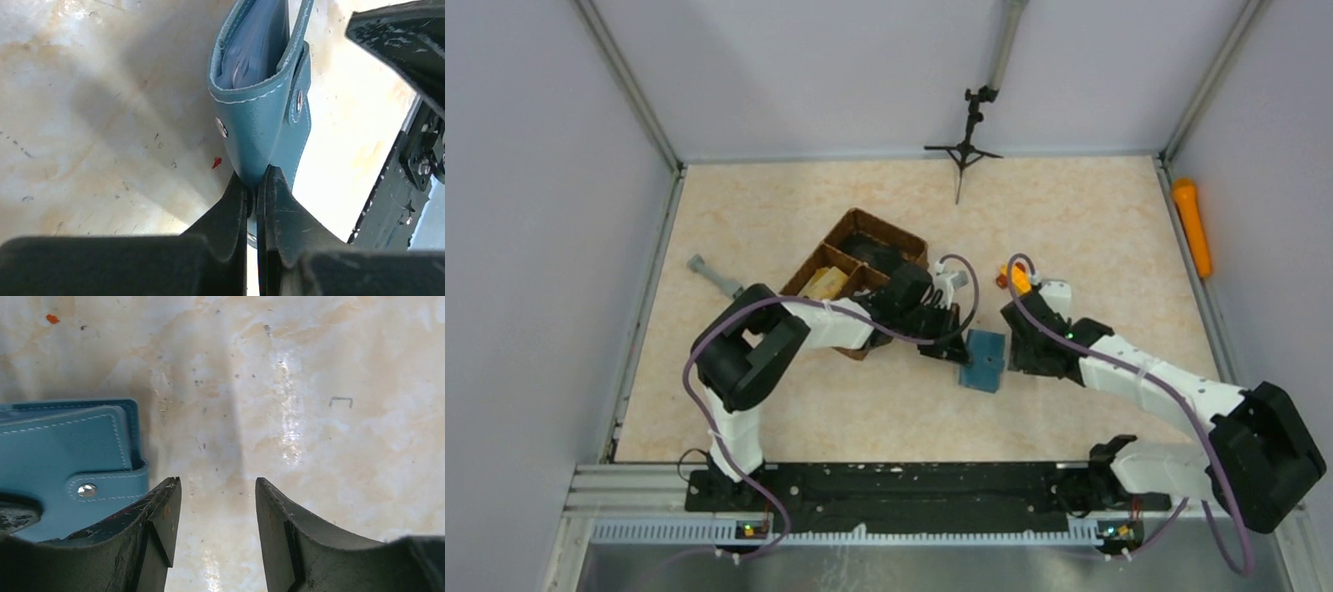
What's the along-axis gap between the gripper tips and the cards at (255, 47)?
approx. 1.5 cm
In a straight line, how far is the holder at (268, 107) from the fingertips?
approx. 4.7 cm
